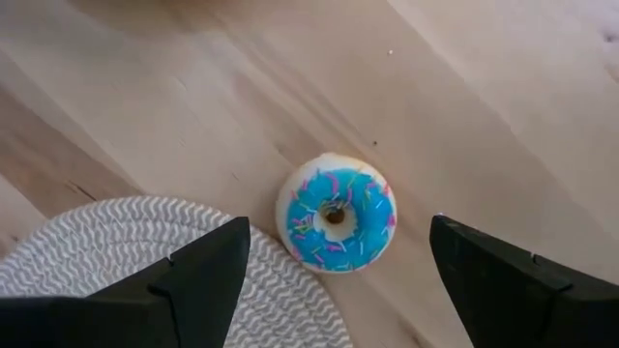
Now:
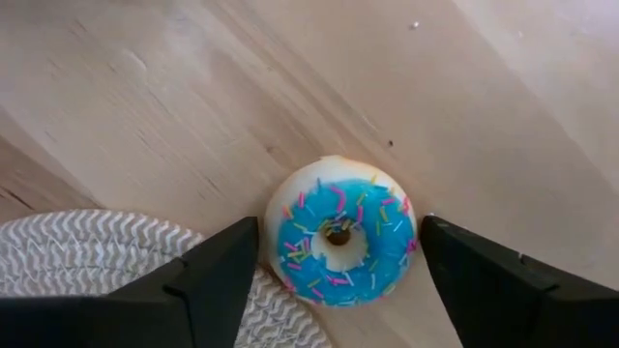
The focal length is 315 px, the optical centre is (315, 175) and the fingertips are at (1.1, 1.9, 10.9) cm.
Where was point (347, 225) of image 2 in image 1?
[341, 205]
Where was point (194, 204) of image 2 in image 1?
[223, 191]
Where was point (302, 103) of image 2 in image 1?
[305, 113]
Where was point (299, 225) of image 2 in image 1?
[303, 205]
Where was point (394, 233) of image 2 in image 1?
[376, 209]
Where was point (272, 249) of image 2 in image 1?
[282, 225]
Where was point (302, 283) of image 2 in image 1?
[306, 250]
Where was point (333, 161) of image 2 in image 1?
[329, 157]
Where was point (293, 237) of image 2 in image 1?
[299, 214]
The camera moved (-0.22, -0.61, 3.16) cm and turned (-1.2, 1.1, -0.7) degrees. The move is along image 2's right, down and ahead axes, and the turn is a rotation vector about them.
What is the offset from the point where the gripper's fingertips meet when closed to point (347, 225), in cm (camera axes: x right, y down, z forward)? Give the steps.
Match in image 1: (341, 205)
Lens distortion: small
With the camera's turn undone = (341, 205) rotated by (1.2, -1.1, 0.7) degrees = (335, 199)
Parallax in y = 199 - 225 = -26 px
Pixels from centre = 199 - 175 = 24 px
Depth = (focal length * move down - pixels from centre * move ahead) / parallax = (315 * (-0.61) - 24 * 3.16) / (-26) = (-192.15 - 75.84) / (-26) = -267.99 / (-26) = 10.3 cm
Right of the camera = (x - centre x) * depth / focal length = (347 - 315) * 10.3 / 315 = 1.0 cm
Down from the camera = (y - centre y) * depth / focal length = (225 - 175) * 10.3 / 315 = 1.6 cm
Offset = (right, down, depth) - fingertips = (1.0, 1.6, 10.3) - (1.1, 1.9, 10.9) = (-0.1, -0.3, -0.6) cm
Between the fingers? yes
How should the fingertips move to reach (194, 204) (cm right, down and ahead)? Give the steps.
Match in image 1: (223, 191)
Lens distortion: small
With the camera's turn undone = (223, 191) rotated by (1.2, -1.1, 0.7) degrees = (216, 183)
Parallax in x = 216 - 194 = 22 px
Pixels from centre = 216 - 315 = -99 px
Depth = (focal length * move right - pixels from centre * move ahead) / parallax = (315 * (-0.22) - (-99) * 3.16) / 22 = (-69.3 - (-312.84)) / 22 = 243.54 / 22 = 11.1 cm
Right of the camera = (x - centre x) * depth / focal length = (194 - 315) * 11.1 / 315 = -4.3 cm
Down from the camera = (y - centre y) * depth / focal length = (204 - 175) * 11.1 / 315 = 1.0 cm
Offset = (right, down, depth) - fingertips = (-4.3, 1.0, 11.1) - (1.1, 1.9, 10.9) = (-5.4, -0.9, 0.2) cm
Between the fingers? no
